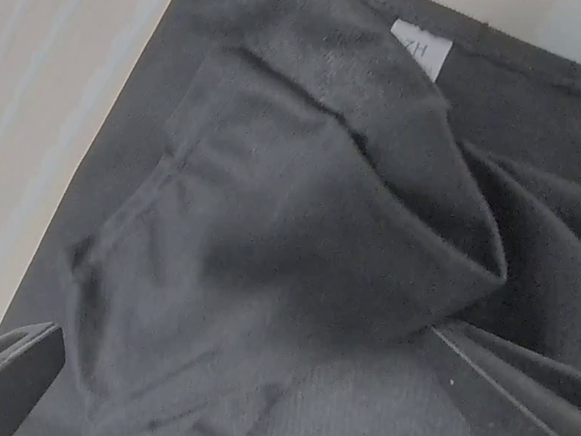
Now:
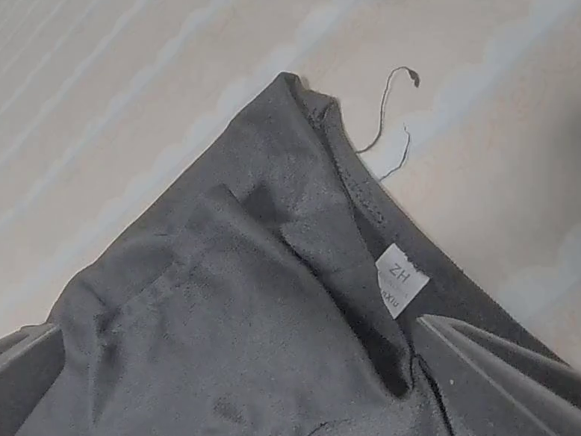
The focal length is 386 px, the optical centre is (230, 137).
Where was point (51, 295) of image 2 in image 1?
[27, 252]
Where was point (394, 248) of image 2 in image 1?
[401, 24]
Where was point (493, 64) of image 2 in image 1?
out of view
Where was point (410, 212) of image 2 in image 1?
out of view
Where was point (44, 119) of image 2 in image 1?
out of view
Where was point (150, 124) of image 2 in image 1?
[96, 17]
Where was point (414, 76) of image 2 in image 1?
out of view
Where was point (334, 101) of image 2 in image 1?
out of view
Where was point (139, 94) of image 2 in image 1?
out of view
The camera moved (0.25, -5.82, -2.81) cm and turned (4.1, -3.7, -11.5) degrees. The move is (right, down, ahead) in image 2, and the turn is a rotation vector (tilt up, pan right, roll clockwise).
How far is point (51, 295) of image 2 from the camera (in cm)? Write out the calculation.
Same point in image 1: (27, 252)
Lens distortion: too large to triangulate
Estimated depth ≈ 25.6 cm
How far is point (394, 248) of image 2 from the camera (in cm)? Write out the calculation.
Same point in image 1: (401, 24)
Lens distortion: too large to triangulate
Estimated depth ≈ 13.9 cm
